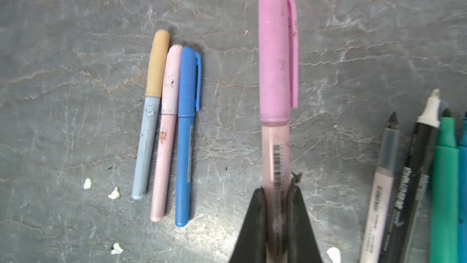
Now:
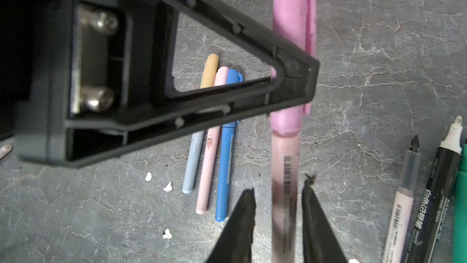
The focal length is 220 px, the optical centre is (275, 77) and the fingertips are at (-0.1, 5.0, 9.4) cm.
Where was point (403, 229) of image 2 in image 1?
[384, 210]
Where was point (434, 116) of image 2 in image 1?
[411, 90]
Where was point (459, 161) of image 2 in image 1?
[437, 135]
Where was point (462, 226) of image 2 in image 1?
[439, 200]
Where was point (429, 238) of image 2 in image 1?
[409, 217]
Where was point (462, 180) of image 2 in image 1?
[440, 155]
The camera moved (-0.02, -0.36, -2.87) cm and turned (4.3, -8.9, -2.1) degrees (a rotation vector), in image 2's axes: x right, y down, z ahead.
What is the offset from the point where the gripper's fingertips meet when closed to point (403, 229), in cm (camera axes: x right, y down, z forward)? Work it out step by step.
Same point in image 1: (384, 210)
Lens distortion: small
Corrected for the turn = (384, 210) rotated by (-4.3, 8.9, 2.1) degrees = (432, 254)
Disparity in x = 432 - 403 = 29 px
Pixels from centre = 432 - 275 = 157 px
Depth = (focal length · move right - pixels from centre · move ahead) / disparity = (220 · (-0.02) - 157 · (-2.87)) / 29 = (-4.4 - (-450.59)) / 29 = 446.19 / 29 = 15.4 cm
Right of the camera ≈ 9.0 cm
Down from the camera ≈ 10.0 cm
From the fingertips = (right, down, depth) - fingertips = (9.0, 10.0, 15.4) - (-0.1, 5.0, 9.4) = (9.1, 5.0, 6.0) cm
Would closing now pinch that exact spot? no
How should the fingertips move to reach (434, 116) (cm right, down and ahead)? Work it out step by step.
Same point in image 1: (411, 90)
Lens distortion: small
Corrected for the turn = (411, 90) rotated by (-4.3, 8.9, 2.1) degrees = (464, 116)
Disparity in x = 464 - 434 = 30 px
Pixels from centre = 464 - 275 = 189 px
Depth = (focal length · move right - pixels from centre · move ahead) / disparity = (220 · (-0.02) - 189 · (-2.87)) / 30 = (-4.4 - (-542.43)) / 30 = 538.03 / 30 = 17.9 cm
Right of the camera ≈ 12.9 cm
Down from the camera ≈ 3.0 cm
From the fingertips = (right, down, depth) - fingertips = (12.9, 3.0, 17.9) - (-0.1, 5.0, 9.4) = (13.0, -2.0, 8.5) cm
Would closing now pinch that exact spot? no
